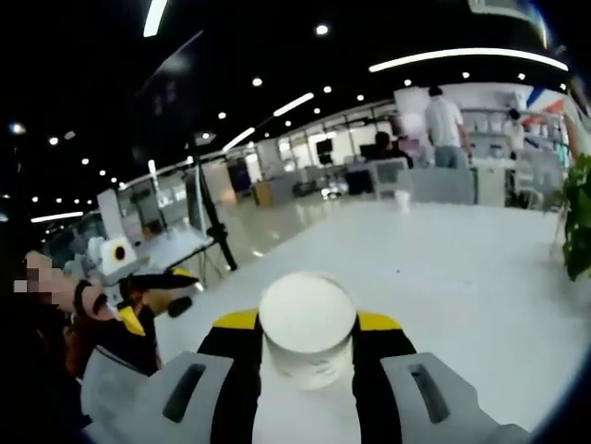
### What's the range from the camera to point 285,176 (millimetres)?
about 5439 mm

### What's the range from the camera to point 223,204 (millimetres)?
about 5520 mm

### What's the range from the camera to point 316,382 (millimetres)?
about 105 mm

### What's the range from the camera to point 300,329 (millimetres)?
about 88 mm

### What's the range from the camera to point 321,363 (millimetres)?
about 90 mm

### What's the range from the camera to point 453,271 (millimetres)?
about 377 mm

